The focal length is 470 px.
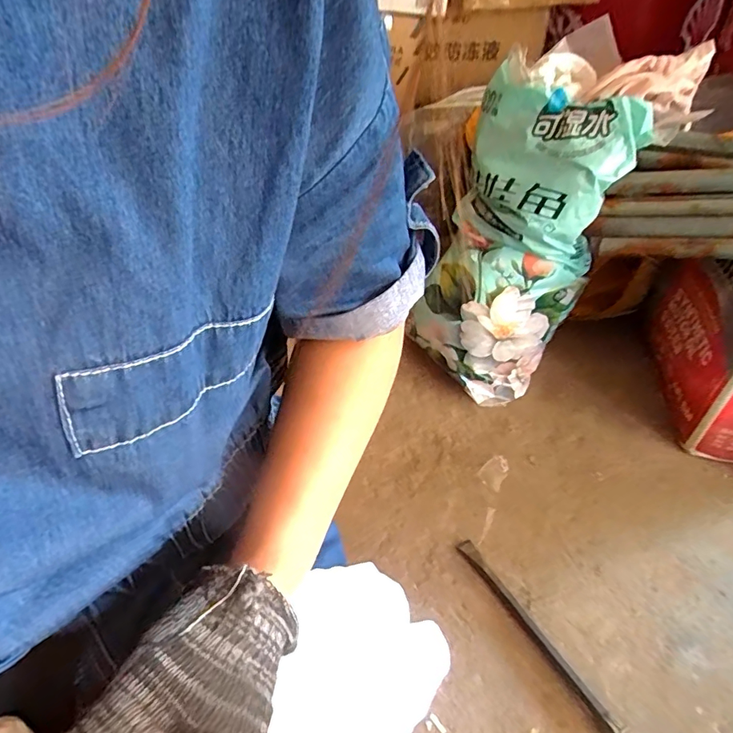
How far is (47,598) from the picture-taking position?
0.645 ft

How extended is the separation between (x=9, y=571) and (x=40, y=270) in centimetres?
11.0

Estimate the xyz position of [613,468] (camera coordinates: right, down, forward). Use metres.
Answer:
(0.428, 0.177, 0.818)

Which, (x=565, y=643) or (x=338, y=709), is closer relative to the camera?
(x=338, y=709)

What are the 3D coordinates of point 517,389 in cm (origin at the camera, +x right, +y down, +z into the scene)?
(29.5, 4.6, 91.6)

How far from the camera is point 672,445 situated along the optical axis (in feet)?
2.747

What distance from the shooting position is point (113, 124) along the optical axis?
140mm

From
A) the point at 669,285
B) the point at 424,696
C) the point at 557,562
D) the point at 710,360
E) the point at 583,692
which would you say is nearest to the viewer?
the point at 424,696

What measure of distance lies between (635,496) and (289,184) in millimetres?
806

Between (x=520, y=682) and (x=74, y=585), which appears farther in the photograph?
(x=520, y=682)

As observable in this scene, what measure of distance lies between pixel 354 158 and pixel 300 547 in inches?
8.11

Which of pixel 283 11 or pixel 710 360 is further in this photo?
pixel 710 360

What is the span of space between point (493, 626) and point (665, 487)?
1.284 ft

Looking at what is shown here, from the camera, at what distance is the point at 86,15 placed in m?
0.126

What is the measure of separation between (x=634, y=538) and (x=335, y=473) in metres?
0.638

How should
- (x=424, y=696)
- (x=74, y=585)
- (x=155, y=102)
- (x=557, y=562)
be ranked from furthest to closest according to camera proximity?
(x=557, y=562) > (x=424, y=696) > (x=74, y=585) > (x=155, y=102)

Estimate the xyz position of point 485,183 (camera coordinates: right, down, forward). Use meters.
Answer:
(0.201, -0.311, 0.802)

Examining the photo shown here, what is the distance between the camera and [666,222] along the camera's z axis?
74.9 cm

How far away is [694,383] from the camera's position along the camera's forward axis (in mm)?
793

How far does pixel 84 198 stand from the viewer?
144mm

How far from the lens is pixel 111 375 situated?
0.170 m

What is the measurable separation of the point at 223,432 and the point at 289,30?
0.603ft

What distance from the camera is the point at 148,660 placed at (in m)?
0.188
